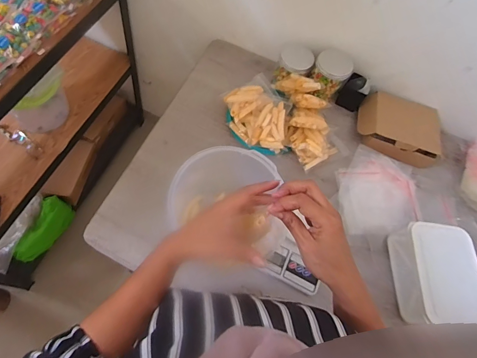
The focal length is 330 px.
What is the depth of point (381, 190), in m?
0.78
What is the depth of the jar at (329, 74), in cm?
86.1
